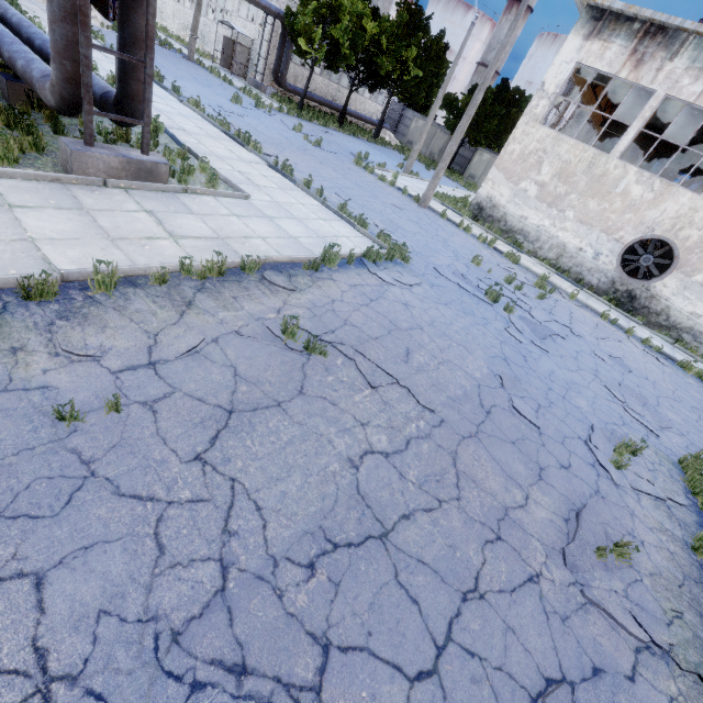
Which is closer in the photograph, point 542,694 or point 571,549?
point 542,694

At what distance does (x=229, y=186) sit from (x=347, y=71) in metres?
29.4

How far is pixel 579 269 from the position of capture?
59.9ft

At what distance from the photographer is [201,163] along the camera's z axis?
938 centimetres

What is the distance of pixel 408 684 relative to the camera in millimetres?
2785

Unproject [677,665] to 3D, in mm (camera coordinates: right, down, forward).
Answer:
(3552, 3421, 3834)

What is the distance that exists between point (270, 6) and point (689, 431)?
34336 millimetres

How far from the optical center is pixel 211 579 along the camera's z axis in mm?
2811

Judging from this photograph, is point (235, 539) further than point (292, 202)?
No

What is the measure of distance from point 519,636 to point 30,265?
712 cm

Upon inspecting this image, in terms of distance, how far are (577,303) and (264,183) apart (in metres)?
13.3

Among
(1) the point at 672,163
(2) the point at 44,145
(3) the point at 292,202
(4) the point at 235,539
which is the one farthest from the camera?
(1) the point at 672,163

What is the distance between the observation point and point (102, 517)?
112 inches

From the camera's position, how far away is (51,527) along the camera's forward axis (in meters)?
2.67

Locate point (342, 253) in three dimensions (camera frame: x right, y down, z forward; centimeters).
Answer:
(-23, -244, 873)

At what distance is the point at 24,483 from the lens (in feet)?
9.23

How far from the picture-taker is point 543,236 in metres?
18.9

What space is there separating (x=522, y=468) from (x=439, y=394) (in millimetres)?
1639

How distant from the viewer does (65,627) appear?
7.58ft

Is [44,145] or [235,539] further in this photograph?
[44,145]

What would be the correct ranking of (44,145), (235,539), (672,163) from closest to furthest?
(235,539)
(44,145)
(672,163)

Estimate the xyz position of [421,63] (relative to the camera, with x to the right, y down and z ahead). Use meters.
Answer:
(6.02, -24.88, 30.33)

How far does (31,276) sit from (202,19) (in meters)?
42.1
